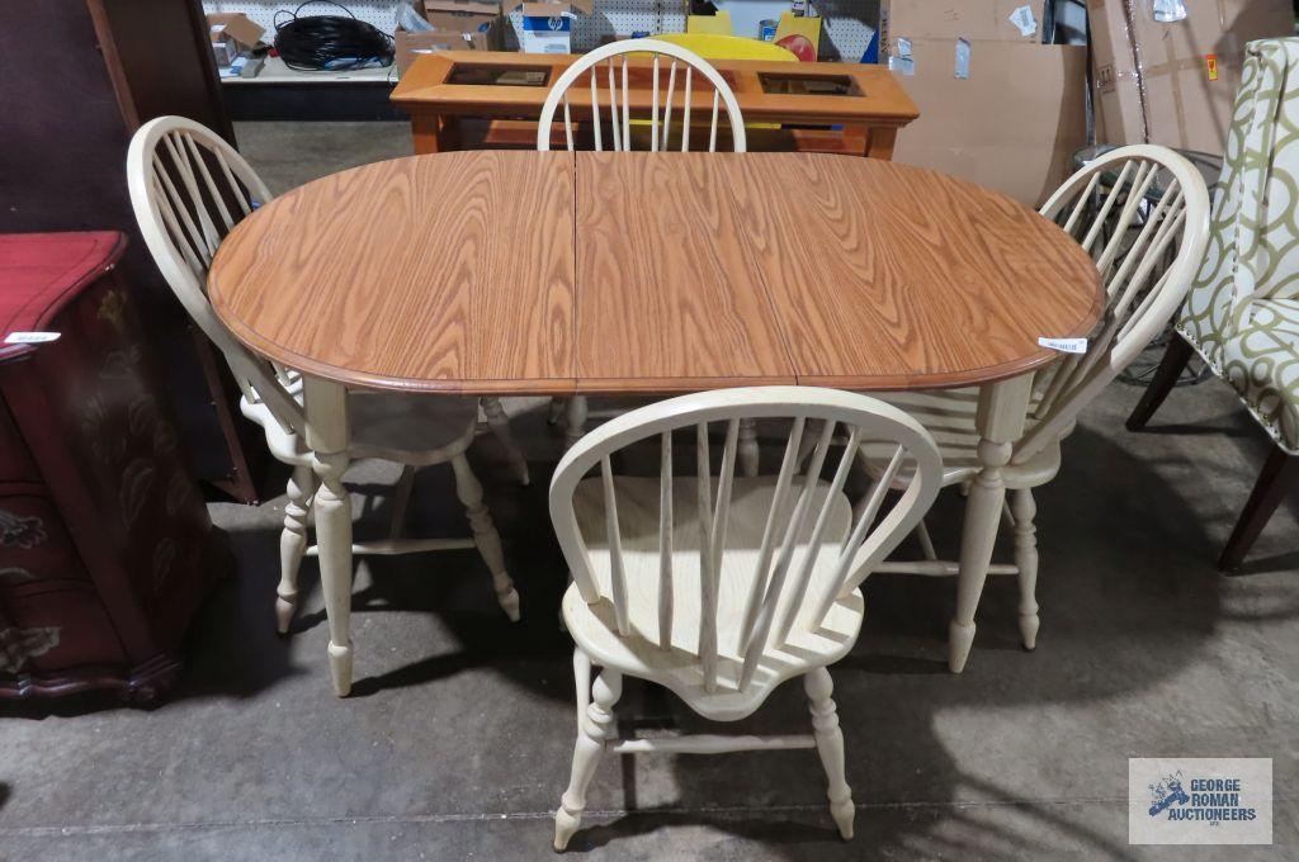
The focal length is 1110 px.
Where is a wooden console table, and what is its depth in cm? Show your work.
Position in the image: (757, 86)
Edge pixels: (391, 98), (917, 113)
Apparent size = sqrt((917 - 391)^2 + (113 - 98)^2) = 526 px
True size: about 123.9 cm
Depth = focal length * true size / apparent size = 1110 * 123.9 / 526 = 261.5 cm
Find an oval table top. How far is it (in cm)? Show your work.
Position in the image: (651, 274)
Edge pixels: (216, 274), (1099, 287)
Apparent size = sqrt((1099 - 216)^2 + (287 - 274)^2) = 883 px
True size: about 136.0 cm
Depth = focal length * true size / apparent size = 1110 * 136.0 / 883 = 171.0 cm
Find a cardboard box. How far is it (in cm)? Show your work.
Position in the image: (996, 114)
Edge pixels: (907, 94), (1086, 123)
Apparent size = sqrt((1086 - 907)^2 + (123 - 94)^2) = 181 px
True size: about 57.3 cm
Depth = focal length * true size / apparent size = 1110 * 57.3 / 181 = 351.4 cm
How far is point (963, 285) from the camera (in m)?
1.715
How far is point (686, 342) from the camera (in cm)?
156.3
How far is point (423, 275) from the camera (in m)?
1.688
